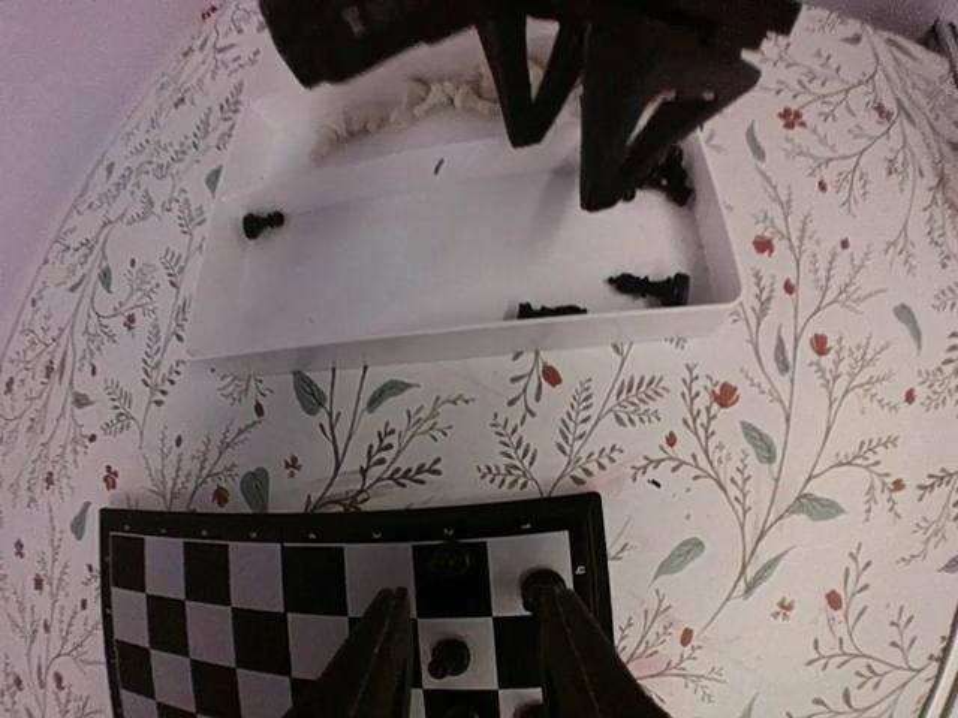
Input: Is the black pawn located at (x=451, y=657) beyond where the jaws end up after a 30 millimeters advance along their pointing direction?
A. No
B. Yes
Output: B
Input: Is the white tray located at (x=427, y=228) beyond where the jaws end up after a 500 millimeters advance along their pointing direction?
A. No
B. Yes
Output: A
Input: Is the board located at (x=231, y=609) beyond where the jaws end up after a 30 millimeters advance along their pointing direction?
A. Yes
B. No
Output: A
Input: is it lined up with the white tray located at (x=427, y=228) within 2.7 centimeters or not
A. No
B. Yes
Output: A
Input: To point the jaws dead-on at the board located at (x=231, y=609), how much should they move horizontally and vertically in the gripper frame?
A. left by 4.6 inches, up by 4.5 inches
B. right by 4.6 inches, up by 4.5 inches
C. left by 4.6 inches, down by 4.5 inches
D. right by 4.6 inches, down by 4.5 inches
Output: C
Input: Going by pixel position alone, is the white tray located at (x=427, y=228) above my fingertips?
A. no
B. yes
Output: B
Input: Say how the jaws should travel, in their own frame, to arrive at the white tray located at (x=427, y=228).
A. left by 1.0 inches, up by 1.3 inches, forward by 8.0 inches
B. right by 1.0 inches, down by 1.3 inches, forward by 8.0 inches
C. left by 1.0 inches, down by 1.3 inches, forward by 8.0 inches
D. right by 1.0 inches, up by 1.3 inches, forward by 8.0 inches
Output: A
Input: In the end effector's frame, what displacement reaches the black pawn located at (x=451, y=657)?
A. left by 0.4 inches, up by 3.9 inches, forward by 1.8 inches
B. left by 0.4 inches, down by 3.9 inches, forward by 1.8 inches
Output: B
